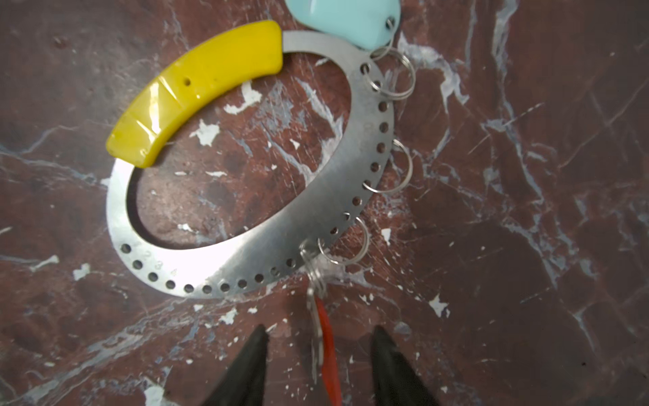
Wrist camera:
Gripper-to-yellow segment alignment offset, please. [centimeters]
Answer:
4.7 cm left; 8.5 cm up
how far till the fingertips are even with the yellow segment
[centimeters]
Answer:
approx. 4.1 cm
